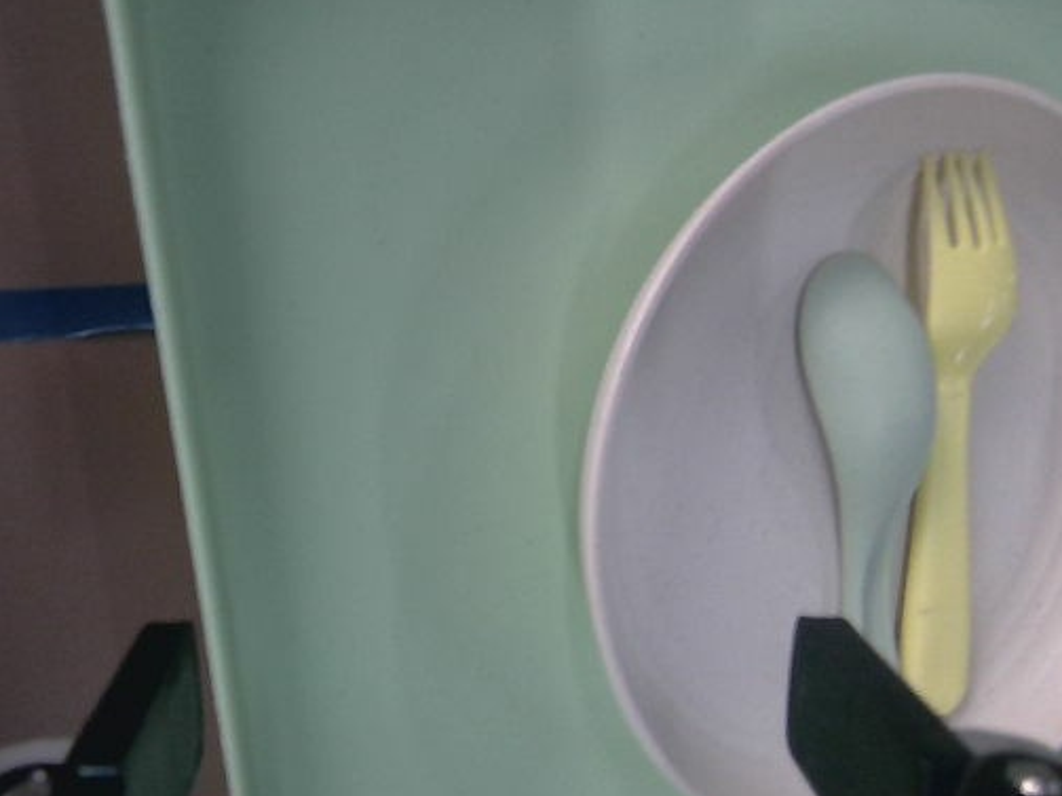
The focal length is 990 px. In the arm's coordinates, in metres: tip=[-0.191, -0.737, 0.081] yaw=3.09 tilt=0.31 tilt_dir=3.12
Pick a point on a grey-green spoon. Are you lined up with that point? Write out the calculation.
Grey-green spoon: pixel (860, 334)
Where the gripper would land: (390, 530)
Gap right in the picture ≈ 0.116 m
Gap up in the picture ≈ 0.039 m
Picture right, in the arm's axes = (cos(yaw), sin(yaw)) = (cos(3.09), sin(3.09)) = (-0.999, 0.052)
Picture up, in the arm's axes = (-sin(yaw), cos(yaw)) = (-0.052, -0.999)
Move = gap right × picture right + gap up × picture up = 0.116 × (-0.999, 0.052) + 0.039 × (-0.052, -0.999) = (-0.118, -0.033) m
Target = tip + move = (-0.191, -0.737) + (-0.118, -0.033) = (-0.309, -0.770) m
Distance to move = √((-0.118)² + (-0.033)²) = 0.123 m
Lined up (within 0.02 m)? 0.123 ≥ 0.02, so no
